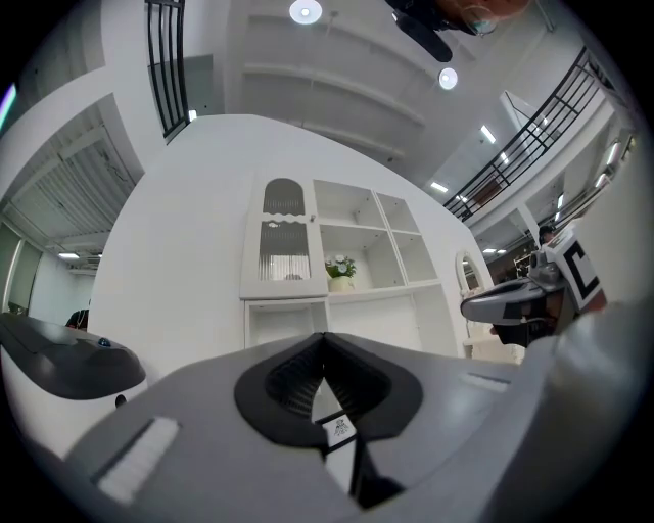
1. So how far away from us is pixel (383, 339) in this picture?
~77.1 cm
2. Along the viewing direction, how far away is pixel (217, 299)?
~62.2 cm
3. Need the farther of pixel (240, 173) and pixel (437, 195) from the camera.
pixel (437, 195)
